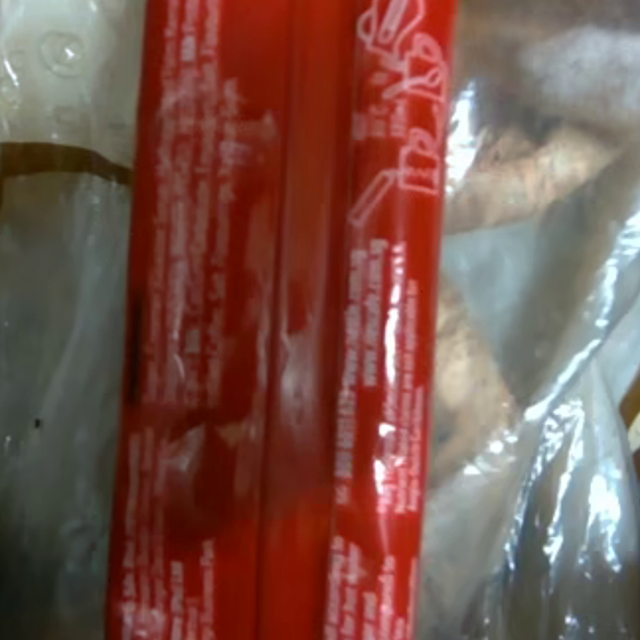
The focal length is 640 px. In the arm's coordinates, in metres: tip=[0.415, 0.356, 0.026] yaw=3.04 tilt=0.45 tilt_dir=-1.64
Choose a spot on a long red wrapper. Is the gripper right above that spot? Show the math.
Long red wrapper: at (287, 218)
Going straight down, the gripper lands at: (276, 535)
Offset right in the picture ≈ 0.001 m
Offset up in the picture ≈ 0.042 m
Picture right, in the arm's axes = (cos(yaw), sin(yaw)) = (cos(3.04), sin(3.04)) = (-0.995, 0.101)
Picture up, in the arm's axes = (-sin(yaw), cos(yaw)) = (-0.101, -0.995)
Move = offset right × picture right + offset up × picture up = 0.001 × (-0.995, 0.101) + 0.042 × (-0.101, -0.995) = (-0.005, -0.042) m
Goal = tip + move = (0.415, 0.356) + (-0.005, -0.042) = (0.410, 0.314) m
Distance to move = √((-0.005)² + (-0.042)²) = 0.042 m
Lined up (within 0.02 m)? 0.042 ≥ 0.02, so no
